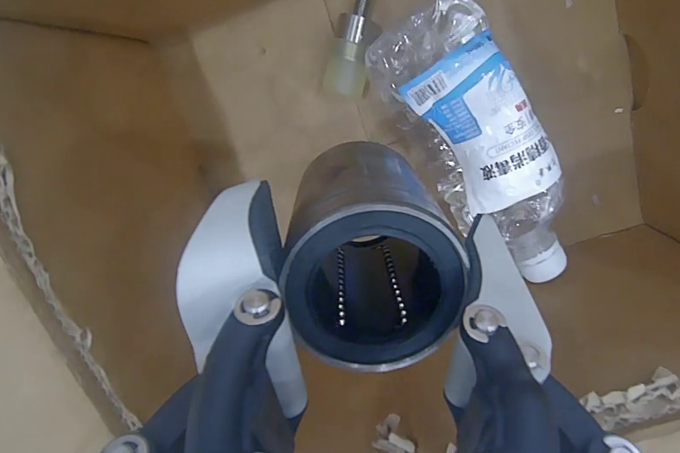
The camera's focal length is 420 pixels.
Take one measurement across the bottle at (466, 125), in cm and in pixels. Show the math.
Physical span ≈ 17.2 cm
Opposite edges: (411, 16), (545, 280)
Span in pixels = √((545 - 411)² + (280 - 16)²) = 296 px
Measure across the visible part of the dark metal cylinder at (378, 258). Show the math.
Physical span ≈ 4.5 cm
Opposite edges: (286, 242), (467, 274)
Span in pixels = √((467 - 286)² + (274 - 242)²) = 184 px
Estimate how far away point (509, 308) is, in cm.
9.8
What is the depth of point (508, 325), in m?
0.094
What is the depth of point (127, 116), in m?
0.213
